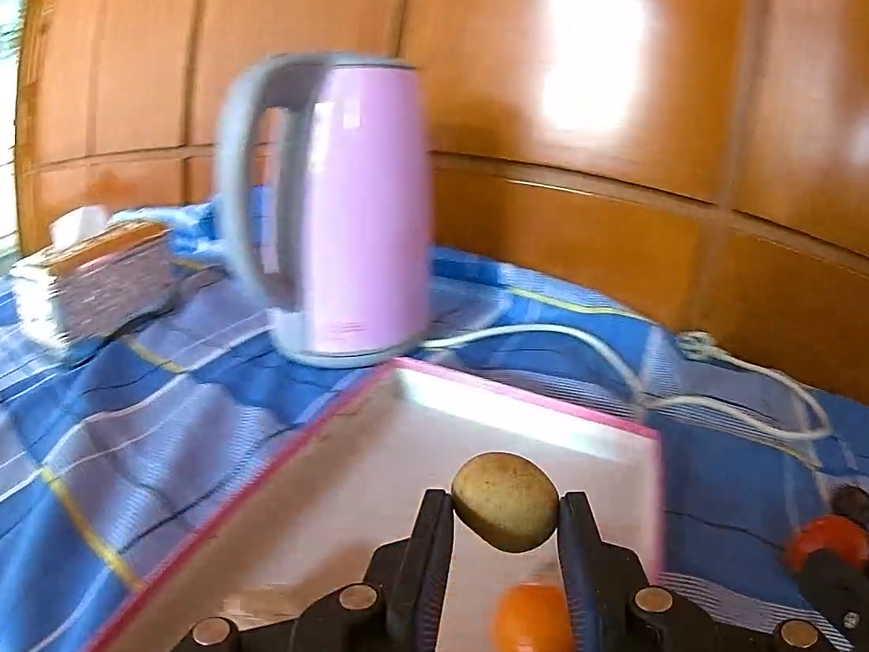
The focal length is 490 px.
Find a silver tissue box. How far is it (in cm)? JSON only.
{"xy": [86, 291], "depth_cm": 31.7}
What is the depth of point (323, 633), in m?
0.067
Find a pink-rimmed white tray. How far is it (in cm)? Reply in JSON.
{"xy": [341, 491], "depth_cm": 24.9}
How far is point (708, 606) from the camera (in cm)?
21.5
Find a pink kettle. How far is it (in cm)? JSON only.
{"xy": [350, 201], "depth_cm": 31.4}
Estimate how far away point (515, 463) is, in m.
0.121
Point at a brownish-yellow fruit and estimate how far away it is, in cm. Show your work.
Pixel: (504, 495)
Edges: (478, 533), (536, 466)
Apparent span = √((536 − 478)² + (533 − 466)²) = 89 px
Actual span ≈ 2.2 cm
Depth = focal length × actual span / apparent span = 490 × 2.2 / 89 = 12.1 cm
